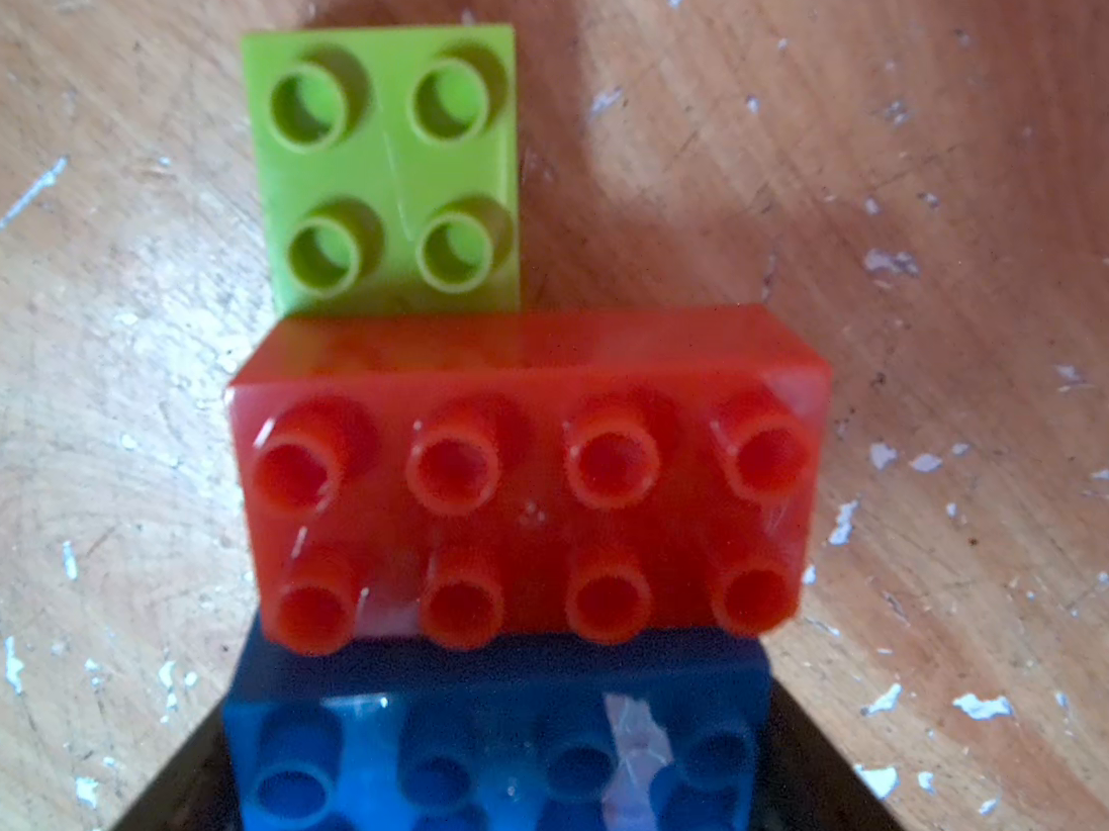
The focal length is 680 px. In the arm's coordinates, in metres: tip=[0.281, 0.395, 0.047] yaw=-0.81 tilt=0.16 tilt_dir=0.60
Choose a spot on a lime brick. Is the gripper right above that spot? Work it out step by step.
Lime brick: at (383, 108)
Where the gripper would land: (513, 716)
Gap right in the image ≈ -0.016 m
Gap up in the image ≈ 0.076 m
Image right, in the arm's axes = (cos(yaw), sin(yaw)) = (cos(-0.81), sin(-0.81)) = (0.689, -0.724)
Image up, in the arm's axes = (-sin(yaw), cos(yaw)) = (0.724, 0.689)
Move = gap right × image right + gap up × image up = -0.016 × (0.689, -0.724) + 0.076 × (0.724, 0.689) = (0.044, 0.064) m
New position = tip + move = (0.281, 0.395) + (0.044, 0.064) = (0.325, 0.459) m
Length of the move = √(0.044² + 0.064²) = 0.078 m
Lined up (within 0.02 m)? 0.078 ≥ 0.02, so no
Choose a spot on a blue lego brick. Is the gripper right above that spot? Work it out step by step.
Blue lego brick: at (592, 719)
Where the gripper would land: (513, 716)
Gap right in the image ≈ 0.008 m
Gap up in the image ≈ 0.014 m
Image right, in the arm's axes = (cos(yaw), sin(yaw)) = (cos(-0.81), sin(-0.81)) = (0.689, -0.724)
Image up, in the arm's axes = (-sin(yaw), cos(yaw)) = (0.724, 0.689)
Move = gap right × image right + gap up × image up = 0.008 × (0.689, -0.724) + 0.014 × (0.724, 0.689) = (0.016, 0.004) m
New position = tip + move = (0.281, 0.395) + (0.016, 0.004) = (0.297, 0.399) m
Length of the move = √(0.016² + 0.004²) = 0.016 m
Lined up (within 0.02 m)? 0.016 < 0.02, so yes
